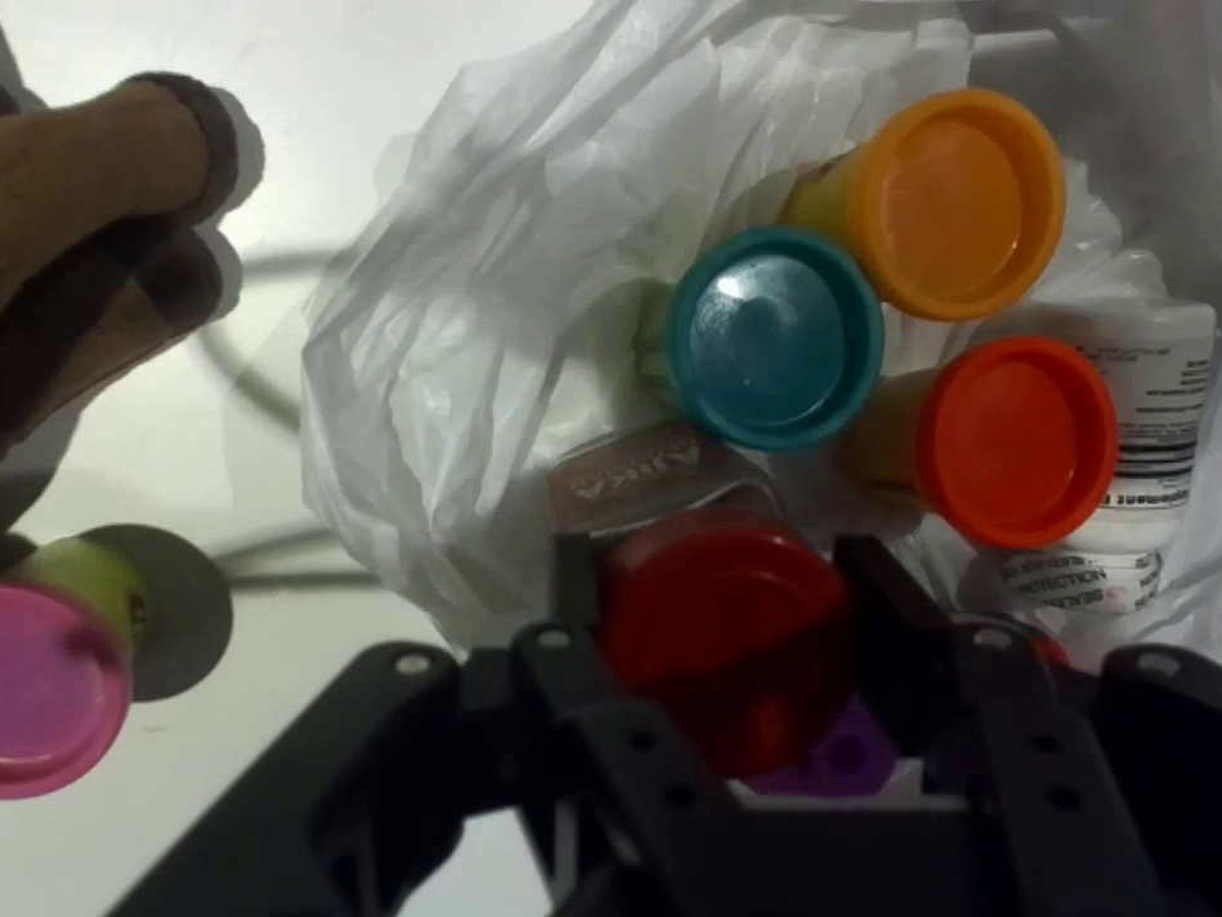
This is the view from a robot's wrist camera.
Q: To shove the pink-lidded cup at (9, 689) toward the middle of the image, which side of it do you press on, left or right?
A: left
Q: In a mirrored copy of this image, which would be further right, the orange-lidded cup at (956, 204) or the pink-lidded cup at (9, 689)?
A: the pink-lidded cup
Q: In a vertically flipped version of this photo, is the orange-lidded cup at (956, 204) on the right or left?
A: right
